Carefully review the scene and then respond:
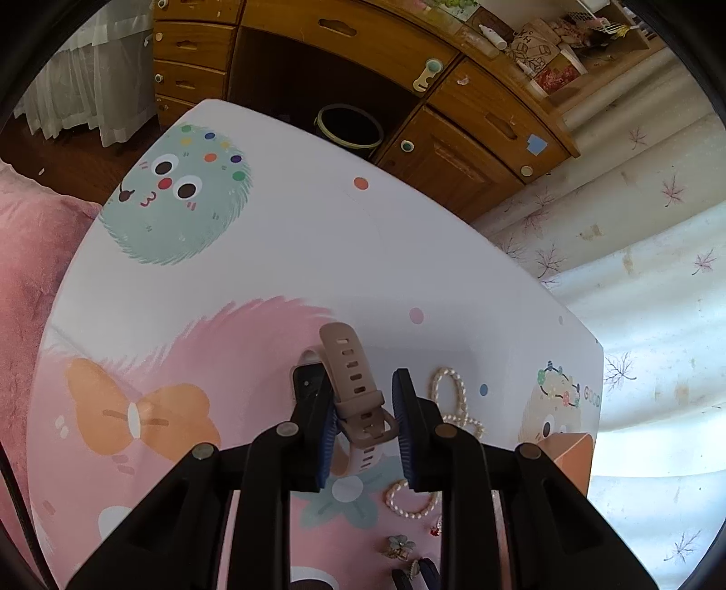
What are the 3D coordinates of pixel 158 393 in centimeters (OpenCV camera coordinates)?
(-11.5, 4.9, 12.2)

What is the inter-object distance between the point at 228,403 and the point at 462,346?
174 mm

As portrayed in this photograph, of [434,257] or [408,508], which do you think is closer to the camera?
[408,508]

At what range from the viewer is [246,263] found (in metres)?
0.160

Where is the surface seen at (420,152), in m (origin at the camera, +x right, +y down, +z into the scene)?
(0.148, -0.387, 0.610)

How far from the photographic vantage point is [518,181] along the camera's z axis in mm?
572

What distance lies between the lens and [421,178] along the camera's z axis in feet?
2.258

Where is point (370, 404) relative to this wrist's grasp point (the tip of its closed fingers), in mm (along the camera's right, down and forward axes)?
(3, -2, -38)

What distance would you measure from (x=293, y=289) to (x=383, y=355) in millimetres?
72

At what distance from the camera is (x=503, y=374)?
0.226 m

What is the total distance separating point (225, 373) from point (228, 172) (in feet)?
0.451

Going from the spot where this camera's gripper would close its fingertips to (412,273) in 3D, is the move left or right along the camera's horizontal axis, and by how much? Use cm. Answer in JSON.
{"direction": "right", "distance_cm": 3.9}

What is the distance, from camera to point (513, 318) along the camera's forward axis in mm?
249

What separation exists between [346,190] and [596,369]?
45.6cm

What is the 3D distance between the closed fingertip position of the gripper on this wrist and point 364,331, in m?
0.055

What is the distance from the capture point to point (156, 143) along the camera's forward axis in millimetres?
146

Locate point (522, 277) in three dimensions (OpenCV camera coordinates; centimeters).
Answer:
(17.8, -3.3, 27.0)

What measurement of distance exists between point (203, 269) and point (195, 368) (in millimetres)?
59

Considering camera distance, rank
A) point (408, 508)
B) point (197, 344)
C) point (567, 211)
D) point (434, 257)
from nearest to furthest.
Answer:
point (197, 344)
point (408, 508)
point (434, 257)
point (567, 211)

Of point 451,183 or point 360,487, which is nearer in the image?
point 360,487

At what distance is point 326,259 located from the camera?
18.3 centimetres

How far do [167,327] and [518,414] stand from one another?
0.295 metres

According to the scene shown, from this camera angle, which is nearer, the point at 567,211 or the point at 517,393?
the point at 517,393

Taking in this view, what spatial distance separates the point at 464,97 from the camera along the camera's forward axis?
0.433m

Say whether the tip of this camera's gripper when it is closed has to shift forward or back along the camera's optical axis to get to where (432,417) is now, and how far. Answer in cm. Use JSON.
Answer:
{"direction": "back", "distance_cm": 4.8}

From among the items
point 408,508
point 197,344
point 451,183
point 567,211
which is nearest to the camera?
point 197,344

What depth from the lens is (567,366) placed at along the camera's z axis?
0.926 feet
